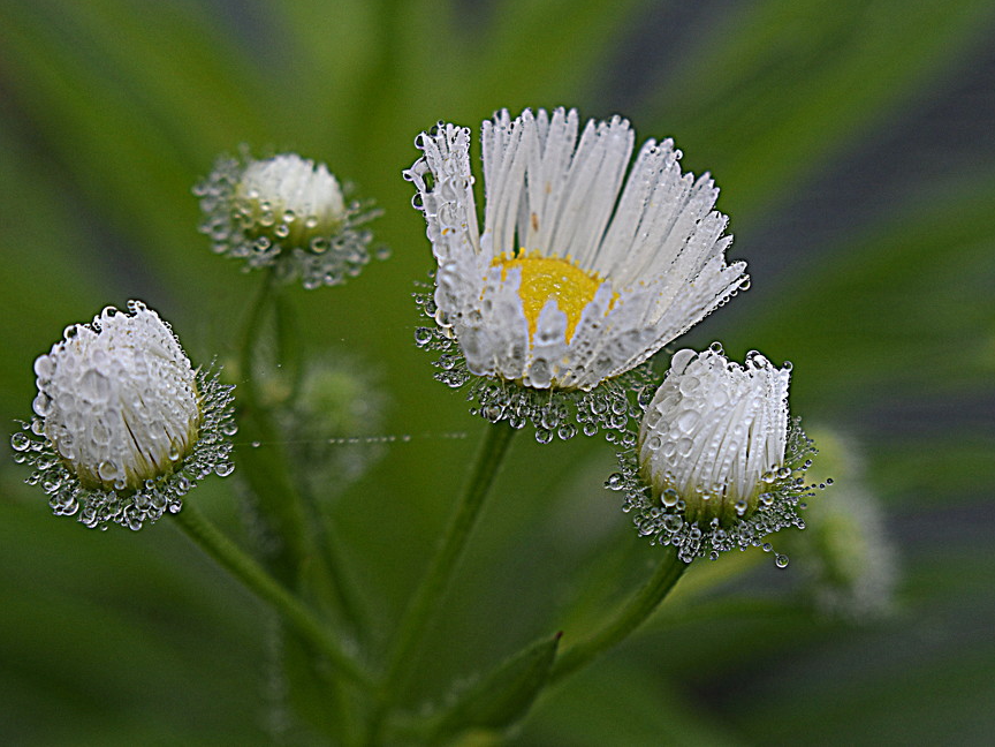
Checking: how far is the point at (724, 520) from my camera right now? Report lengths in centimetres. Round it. 6 cm
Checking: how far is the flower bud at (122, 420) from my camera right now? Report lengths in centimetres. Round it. 6 cm
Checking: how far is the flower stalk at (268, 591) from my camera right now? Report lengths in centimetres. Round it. 7 cm
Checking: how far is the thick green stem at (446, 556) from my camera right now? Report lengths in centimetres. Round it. 7 cm
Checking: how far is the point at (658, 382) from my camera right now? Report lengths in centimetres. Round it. 7 cm
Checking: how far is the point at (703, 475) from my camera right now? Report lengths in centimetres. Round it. 6 cm
